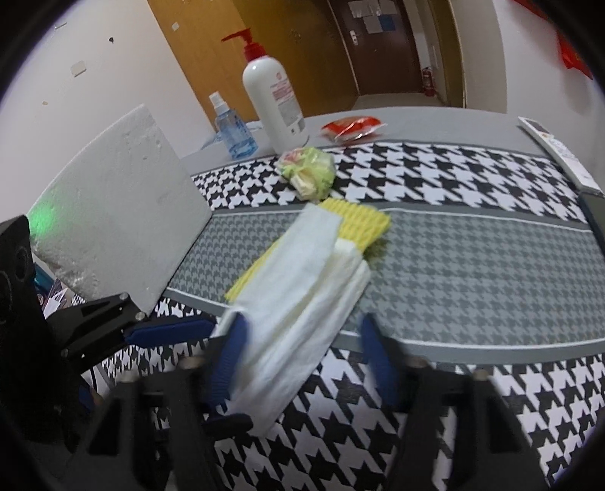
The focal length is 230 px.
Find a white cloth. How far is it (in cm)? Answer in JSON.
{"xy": [299, 299], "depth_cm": 11.2}
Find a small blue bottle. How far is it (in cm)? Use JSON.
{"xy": [236, 135], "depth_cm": 33.9}
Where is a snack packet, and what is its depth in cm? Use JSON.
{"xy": [309, 169], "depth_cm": 20.8}
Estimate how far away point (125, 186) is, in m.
0.157
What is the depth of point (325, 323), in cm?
11.9
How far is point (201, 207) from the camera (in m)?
0.248
